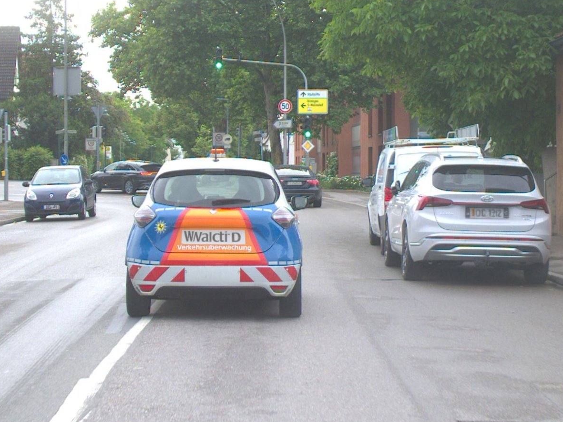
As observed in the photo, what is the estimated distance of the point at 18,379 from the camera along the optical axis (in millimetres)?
11564

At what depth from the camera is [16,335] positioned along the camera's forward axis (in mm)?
14401

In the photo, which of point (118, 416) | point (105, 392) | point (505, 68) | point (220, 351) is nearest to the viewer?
point (118, 416)

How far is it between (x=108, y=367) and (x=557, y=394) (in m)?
3.22

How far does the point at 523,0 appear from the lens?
103ft

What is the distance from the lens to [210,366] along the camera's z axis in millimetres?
12026

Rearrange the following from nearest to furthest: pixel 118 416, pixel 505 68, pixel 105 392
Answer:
pixel 118 416, pixel 105 392, pixel 505 68

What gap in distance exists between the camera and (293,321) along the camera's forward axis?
15315 mm

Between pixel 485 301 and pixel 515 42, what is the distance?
13.7 meters

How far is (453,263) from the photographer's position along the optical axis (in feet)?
71.2

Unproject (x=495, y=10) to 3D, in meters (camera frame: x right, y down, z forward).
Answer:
(4.11, -3.83, 31.33)

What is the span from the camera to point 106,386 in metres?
11.0

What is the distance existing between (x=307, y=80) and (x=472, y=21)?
39.3 meters

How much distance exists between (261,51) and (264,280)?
5797 centimetres

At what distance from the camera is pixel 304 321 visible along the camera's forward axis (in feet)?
50.3

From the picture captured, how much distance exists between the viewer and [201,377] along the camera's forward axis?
11417 mm

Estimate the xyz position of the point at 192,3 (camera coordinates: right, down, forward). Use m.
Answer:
(-3.85, -8.99, 70.78)

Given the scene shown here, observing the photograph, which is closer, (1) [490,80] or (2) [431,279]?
(2) [431,279]

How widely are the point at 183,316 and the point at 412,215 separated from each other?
8.17 metres

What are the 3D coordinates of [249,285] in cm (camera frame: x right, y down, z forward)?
(-29, 66, 1458)

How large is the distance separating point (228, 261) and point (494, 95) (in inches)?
678

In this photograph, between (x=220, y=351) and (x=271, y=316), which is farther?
(x=271, y=316)

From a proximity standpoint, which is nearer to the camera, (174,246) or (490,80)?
(174,246)
